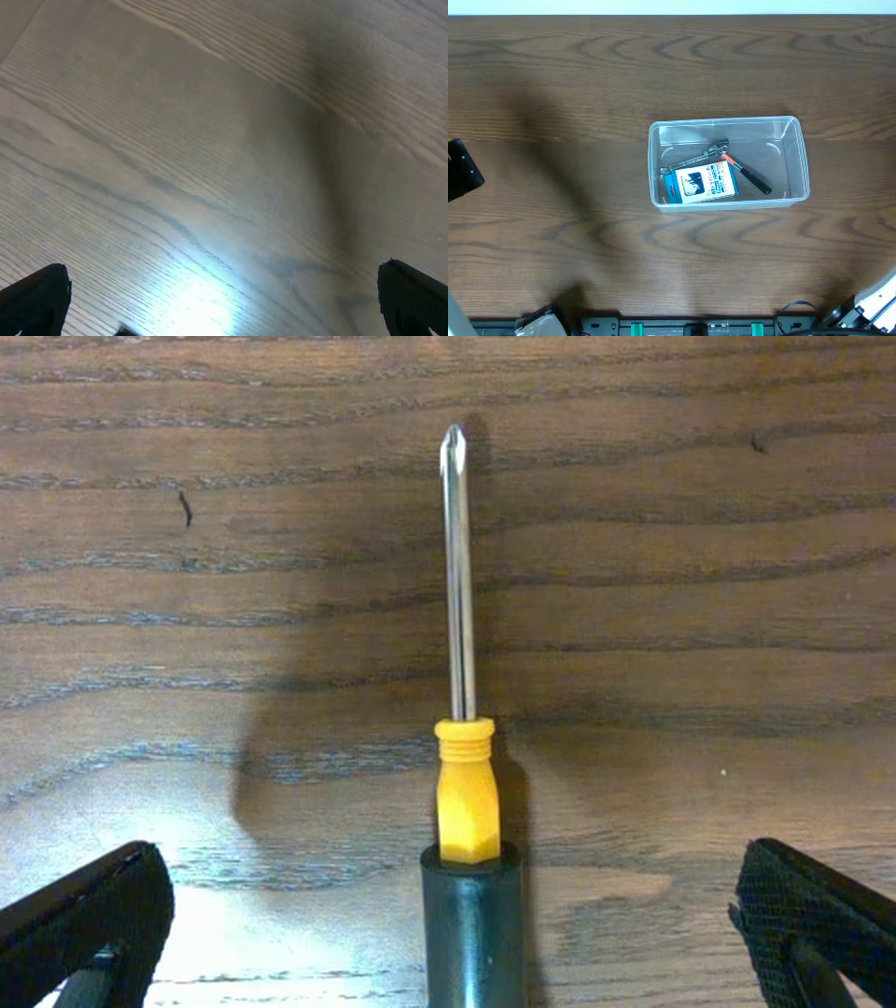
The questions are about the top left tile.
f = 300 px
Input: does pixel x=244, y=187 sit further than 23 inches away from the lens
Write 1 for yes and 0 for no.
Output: 0
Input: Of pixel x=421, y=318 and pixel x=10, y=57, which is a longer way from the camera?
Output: pixel x=10, y=57
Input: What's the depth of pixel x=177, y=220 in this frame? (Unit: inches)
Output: 16.3
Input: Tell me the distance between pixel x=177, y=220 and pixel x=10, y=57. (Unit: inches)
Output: 13.8
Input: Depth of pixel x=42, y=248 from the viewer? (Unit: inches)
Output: 16.3
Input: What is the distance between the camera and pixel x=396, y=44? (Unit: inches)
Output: 17.3
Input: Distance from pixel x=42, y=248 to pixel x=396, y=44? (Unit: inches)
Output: 22.9
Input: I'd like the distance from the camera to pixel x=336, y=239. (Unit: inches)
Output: 15.8
